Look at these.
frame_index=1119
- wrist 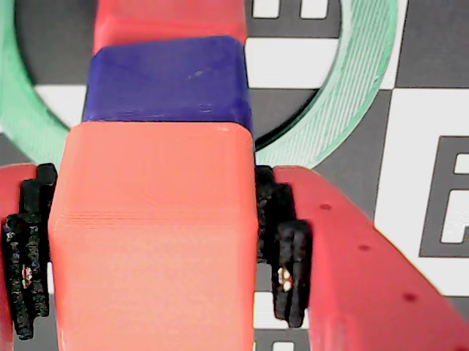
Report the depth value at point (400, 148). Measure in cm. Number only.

11.4

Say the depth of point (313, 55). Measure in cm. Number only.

10.3

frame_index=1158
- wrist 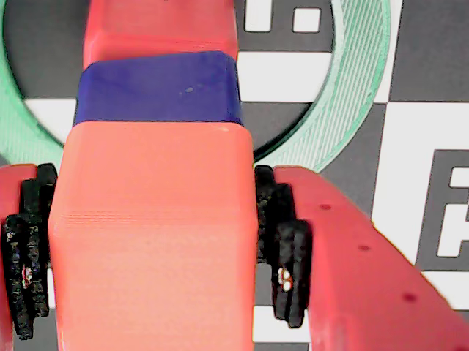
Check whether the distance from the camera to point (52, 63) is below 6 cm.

no

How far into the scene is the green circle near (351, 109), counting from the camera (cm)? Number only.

10.8

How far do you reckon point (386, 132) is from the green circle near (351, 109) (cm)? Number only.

1.1

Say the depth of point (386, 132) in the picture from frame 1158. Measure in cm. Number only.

11.1

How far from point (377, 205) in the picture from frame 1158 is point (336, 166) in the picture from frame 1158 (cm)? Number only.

1.5

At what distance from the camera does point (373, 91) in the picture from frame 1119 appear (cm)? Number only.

10.7

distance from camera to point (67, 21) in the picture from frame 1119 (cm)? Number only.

10.0

